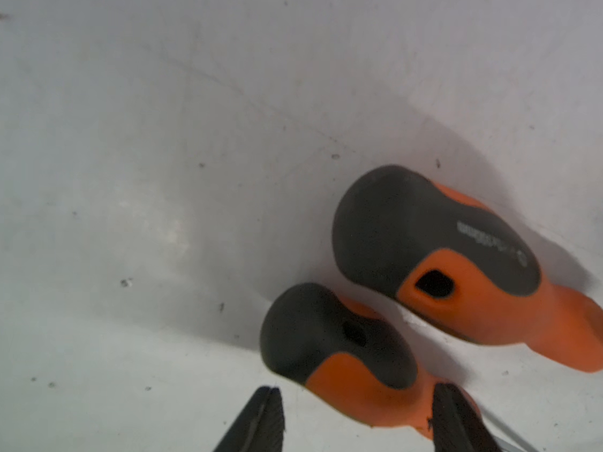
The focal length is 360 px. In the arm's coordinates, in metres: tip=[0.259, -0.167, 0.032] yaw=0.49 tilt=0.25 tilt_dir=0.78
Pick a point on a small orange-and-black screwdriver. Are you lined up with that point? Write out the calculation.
Small orange-and-black screwdriver: pixel (349, 362)
Spot straight below the gripper: (347, 398)
Offset right in the picture ≈ 0.000 m
Offset up in the picture ≈ 0.016 m
Picture right, in the arm's axes = (cos(yaw), sin(yaw)) = (cos(0.49), sin(0.49)) = (0.882, 0.471)
Picture up, in the arm's axes = (-sin(yaw), cos(yaw)) = (-0.471, 0.882)
Move = offset right × picture right + offset up × picture up = 0.000 × (0.882, 0.471) + 0.016 × (-0.471, 0.882) = (-0.008, 0.014) m
New position = tip + move = (0.259, -0.167) + (-0.008, 0.014) = (0.251, -0.153) m
Length of the move = √((-0.008)² + 0.014²) = 0.016 m
Lined up (within 0.02 m)? 0.016 < 0.02, so yes
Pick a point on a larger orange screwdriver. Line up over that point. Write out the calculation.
Larger orange screwdriver: pixel (455, 271)
Spot straight below the gripper: (347, 398)
Offset right in the picture ≈ 0.021 m
Offset up in the picture ≈ 0.041 m
Picture right, in the arm's axes = (cos(yaw), sin(yaw)) = (cos(0.49), sin(0.49)) = (0.882, 0.471)
Picture up, in the arm's axes = (-sin(yaw), cos(yaw)) = (-0.471, 0.882)
Move = offset right × picture right + offset up × picture up = 0.021 × (0.882, 0.471) + 0.041 × (-0.471, 0.882) = (-0.001, 0.046) m
New position = tip + move = (0.259, -0.167) + (-0.001, 0.046) = (0.258, -0.121) m
Length of the move = √((-0.001)² + 0.046²) = 0.046 m
Already lined up (within 0.02 m)? 0.046 ≥ 0.02, so no
